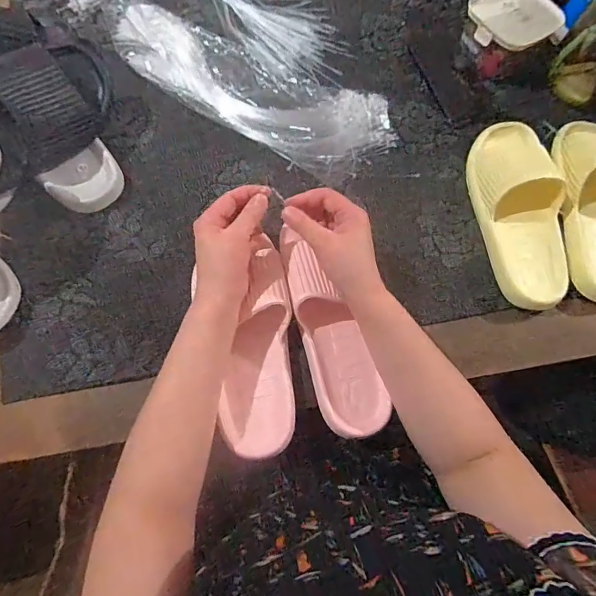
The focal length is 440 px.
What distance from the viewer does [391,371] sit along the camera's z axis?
457mm

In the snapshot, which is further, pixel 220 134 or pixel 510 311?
pixel 220 134

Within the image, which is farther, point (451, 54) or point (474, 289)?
point (451, 54)

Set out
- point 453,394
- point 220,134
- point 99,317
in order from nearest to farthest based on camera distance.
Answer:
1. point 453,394
2. point 99,317
3. point 220,134

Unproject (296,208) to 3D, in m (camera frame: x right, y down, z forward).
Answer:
(-0.002, -0.094, 0.455)

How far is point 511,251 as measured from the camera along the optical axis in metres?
0.528

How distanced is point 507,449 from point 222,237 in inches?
13.61

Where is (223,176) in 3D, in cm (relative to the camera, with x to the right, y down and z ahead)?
(-9.9, -16.1, 58.1)

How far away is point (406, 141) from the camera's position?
607 millimetres

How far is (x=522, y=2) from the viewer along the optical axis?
0.595 metres

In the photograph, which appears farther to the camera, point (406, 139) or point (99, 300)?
point (406, 139)

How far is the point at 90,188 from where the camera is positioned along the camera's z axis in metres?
0.542

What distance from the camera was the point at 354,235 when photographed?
0.444 metres

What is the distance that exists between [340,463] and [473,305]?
24.5 centimetres

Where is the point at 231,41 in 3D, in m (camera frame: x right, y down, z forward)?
(-0.098, -0.376, 0.642)

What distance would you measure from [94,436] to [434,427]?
14.49 inches

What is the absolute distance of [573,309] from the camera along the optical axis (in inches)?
21.02

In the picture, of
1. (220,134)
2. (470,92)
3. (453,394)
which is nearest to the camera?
(453,394)

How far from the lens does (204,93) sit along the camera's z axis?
0.600m

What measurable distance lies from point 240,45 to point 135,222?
31.4cm

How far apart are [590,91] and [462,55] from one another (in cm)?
18.4

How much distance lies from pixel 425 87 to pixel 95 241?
50.3 cm

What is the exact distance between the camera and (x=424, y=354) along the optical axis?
44.5 centimetres
